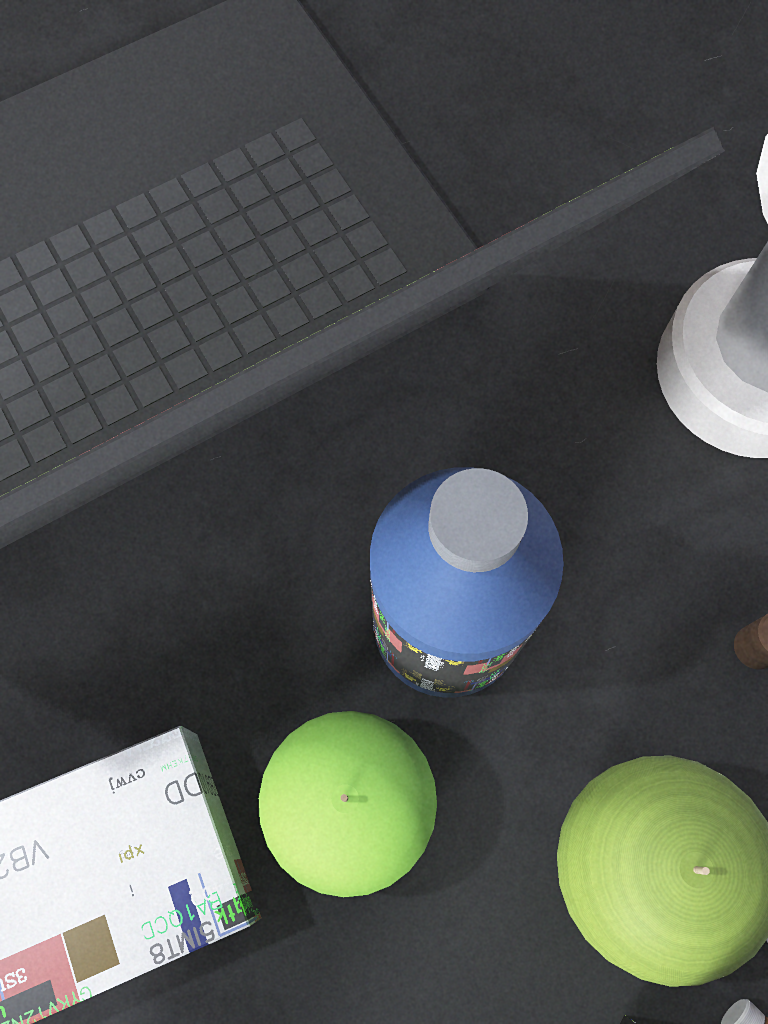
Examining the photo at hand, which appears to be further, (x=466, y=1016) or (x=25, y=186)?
(x=25, y=186)

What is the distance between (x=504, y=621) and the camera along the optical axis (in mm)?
324

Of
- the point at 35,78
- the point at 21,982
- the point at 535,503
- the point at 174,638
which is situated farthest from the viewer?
the point at 35,78

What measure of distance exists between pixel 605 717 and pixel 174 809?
0.19 meters

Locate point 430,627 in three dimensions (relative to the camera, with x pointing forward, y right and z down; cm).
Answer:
(32.7, 1.6, 3.9)

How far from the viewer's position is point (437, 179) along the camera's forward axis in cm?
52.5

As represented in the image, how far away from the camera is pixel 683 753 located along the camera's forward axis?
429 mm

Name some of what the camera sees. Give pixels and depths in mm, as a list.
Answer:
- bottle (461, 578): 311 mm

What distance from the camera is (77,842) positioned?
38.1 cm

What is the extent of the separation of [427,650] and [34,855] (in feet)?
0.59

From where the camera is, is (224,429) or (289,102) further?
(289,102)

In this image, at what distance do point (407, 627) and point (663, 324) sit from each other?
0.25 m

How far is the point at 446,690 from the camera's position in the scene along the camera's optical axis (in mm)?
415

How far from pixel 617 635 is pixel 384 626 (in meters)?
0.13

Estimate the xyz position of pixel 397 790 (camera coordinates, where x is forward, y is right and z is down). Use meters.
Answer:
(0.365, 0.005, 0.105)

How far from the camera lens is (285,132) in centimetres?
52.0

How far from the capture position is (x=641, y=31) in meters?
0.56

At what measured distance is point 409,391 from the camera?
19.10 inches
